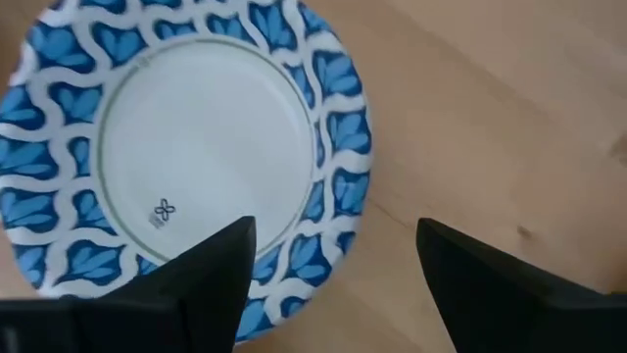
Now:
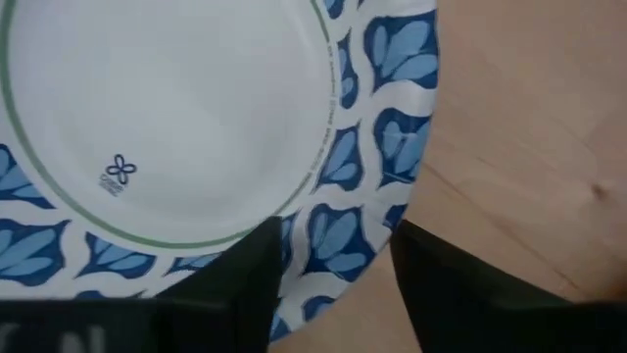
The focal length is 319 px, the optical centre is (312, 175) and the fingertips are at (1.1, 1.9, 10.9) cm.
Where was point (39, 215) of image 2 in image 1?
[108, 239]
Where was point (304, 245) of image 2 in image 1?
[285, 262]
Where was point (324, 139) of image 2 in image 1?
[306, 189]
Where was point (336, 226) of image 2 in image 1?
[305, 247]
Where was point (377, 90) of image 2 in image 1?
[334, 156]
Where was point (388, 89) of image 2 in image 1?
[339, 155]
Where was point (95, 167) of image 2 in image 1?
[147, 207]
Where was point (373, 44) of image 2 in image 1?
[331, 127]
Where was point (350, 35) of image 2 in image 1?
[319, 120]
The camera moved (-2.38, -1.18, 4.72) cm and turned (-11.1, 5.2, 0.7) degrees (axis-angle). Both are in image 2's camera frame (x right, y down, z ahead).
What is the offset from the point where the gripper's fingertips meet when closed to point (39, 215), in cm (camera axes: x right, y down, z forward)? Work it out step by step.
Match in image 1: (108, 239)
Lens distortion: small
With the camera's turn undone = (108, 239) rotated by (11.1, -5.2, -0.7) degrees = (70, 181)
Disparity in y = 181 - 215 = -34 px
Pixels from centre = 181 - 175 = 6 px
Depth = (focal length * move down - pixels from centre * move ahead) / disparity = (319 * (-1.18) - 6 * 4.72) / (-34) = (-376.42 - 28.32) / (-34) = -404.74 / (-34) = 11.9 cm
Right of the camera = (x - centre x) * depth / focal length = (39 - 312) * 11.9 / 319 = -10.2 cm
Down from the camera = (y - centre y) * depth / focal length = (215 - 175) * 11.9 / 319 = 1.5 cm
From the fingertips = (right, down, depth) - fingertips = (-10.2, 1.5, 11.9) - (1.1, 1.9, 10.9) = (-11.3, -0.4, 1.0) cm
Between the fingers? no
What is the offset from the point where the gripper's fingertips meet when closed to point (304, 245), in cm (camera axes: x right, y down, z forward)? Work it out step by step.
Match in image 1: (285, 262)
Lens distortion: small
With the camera's turn undone = (285, 262) rotated by (11.1, -5.2, -0.7) degrees = (258, 199)
Disparity in x = 258 - 304 = -46 px
Pixels from centre = 258 - 312 = -54 px
Depth = (focal length * move right - pixels from centre * move ahead) / disparity = (319 * (-2.38) - (-54) * 4.72) / (-46) = (-759.22 - (-254.88)) / (-46) = -504.34 / (-46) = 11.0 cm
Right of the camera = (x - centre x) * depth / focal length = (304 - 312) * 11.0 / 319 = -0.3 cm
Down from the camera = (y - centre y) * depth / focal length = (245 - 175) * 11.0 / 319 = 2.4 cm
From the fingertips = (right, down, depth) - fingertips = (-0.3, 2.4, 11.0) - (1.1, 1.9, 10.9) = (-1.4, 0.5, 0.1) cm
Between the fingers? yes
